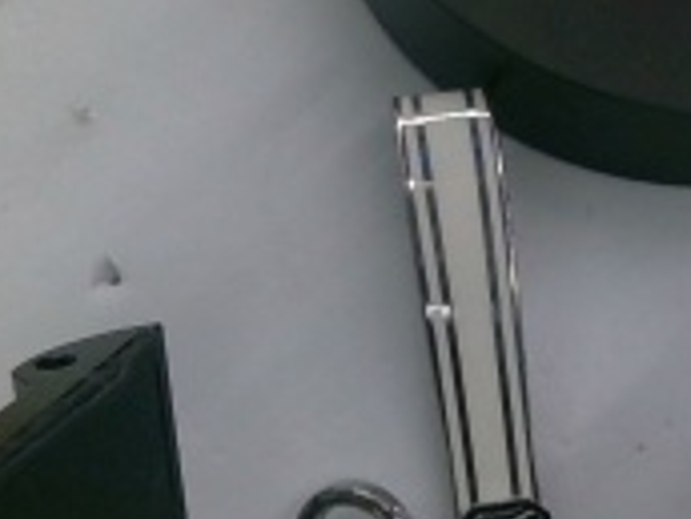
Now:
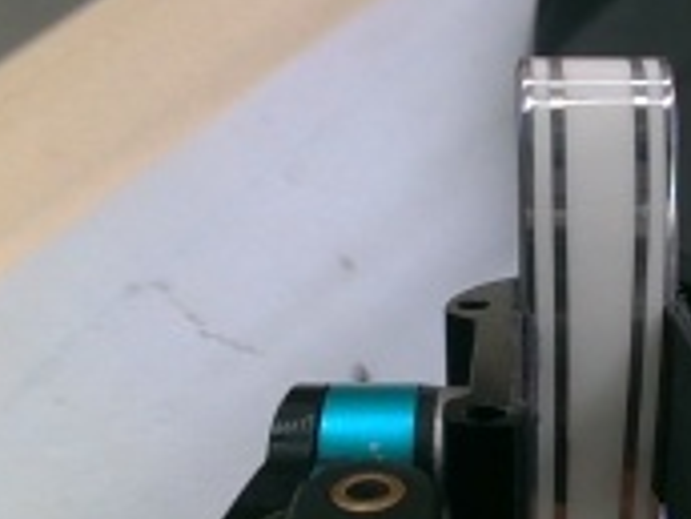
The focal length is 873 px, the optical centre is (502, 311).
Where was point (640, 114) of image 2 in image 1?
moved
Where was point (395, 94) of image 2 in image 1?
out of view
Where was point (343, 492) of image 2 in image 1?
on the gripper
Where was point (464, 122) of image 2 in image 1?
out of view
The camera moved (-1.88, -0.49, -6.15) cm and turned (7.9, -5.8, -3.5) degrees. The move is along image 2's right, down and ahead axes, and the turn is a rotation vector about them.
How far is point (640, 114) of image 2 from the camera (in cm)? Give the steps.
Match in image 1: it moved, so can't triangulate
Estimated depth ≈ 8.9 cm
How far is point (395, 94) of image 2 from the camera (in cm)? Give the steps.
Match in image 1: out of view, so can't triangulate
Estimated depth ≈ 26.1 cm
